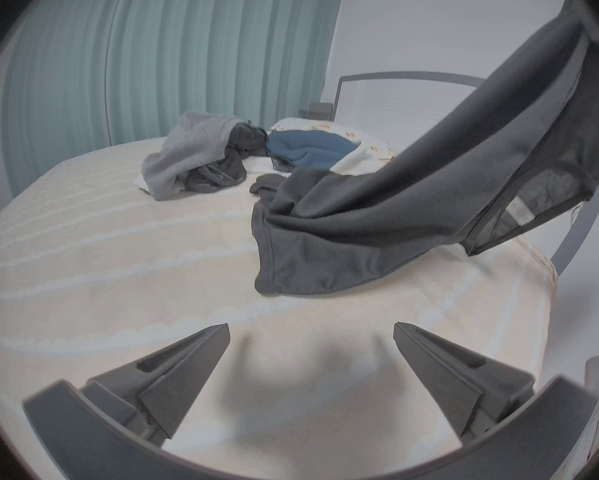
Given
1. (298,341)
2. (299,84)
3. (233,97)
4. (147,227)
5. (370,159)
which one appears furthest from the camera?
(299,84)

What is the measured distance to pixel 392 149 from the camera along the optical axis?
728 mm

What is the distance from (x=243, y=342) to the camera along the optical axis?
0.384 ft

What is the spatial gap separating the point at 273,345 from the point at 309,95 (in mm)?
1779

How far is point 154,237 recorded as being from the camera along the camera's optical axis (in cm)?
18.8

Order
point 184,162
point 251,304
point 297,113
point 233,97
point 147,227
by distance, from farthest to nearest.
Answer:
point 297,113, point 233,97, point 184,162, point 147,227, point 251,304

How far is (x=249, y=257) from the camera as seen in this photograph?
0.186 m

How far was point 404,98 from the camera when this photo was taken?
0.603m

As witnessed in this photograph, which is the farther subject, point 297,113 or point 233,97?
point 297,113

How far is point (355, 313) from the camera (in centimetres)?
14.5

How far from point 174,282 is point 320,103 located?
1622 millimetres

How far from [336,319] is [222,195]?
25.9 centimetres

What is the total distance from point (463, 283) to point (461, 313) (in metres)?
0.059

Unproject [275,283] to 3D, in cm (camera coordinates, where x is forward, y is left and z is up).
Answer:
(15.5, 2.1, -3.8)

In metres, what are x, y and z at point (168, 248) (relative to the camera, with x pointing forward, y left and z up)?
(0.178, 0.149, -0.009)

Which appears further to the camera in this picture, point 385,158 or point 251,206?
point 385,158

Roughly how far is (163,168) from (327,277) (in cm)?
28.7

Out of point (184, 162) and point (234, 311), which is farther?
point (184, 162)

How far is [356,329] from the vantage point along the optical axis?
133 millimetres

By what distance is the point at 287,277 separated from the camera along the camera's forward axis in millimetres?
161

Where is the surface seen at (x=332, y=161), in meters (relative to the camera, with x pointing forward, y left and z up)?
(0.375, -0.072, 0.174)

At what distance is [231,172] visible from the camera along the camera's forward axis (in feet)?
1.028

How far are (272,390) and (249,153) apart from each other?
1.355ft
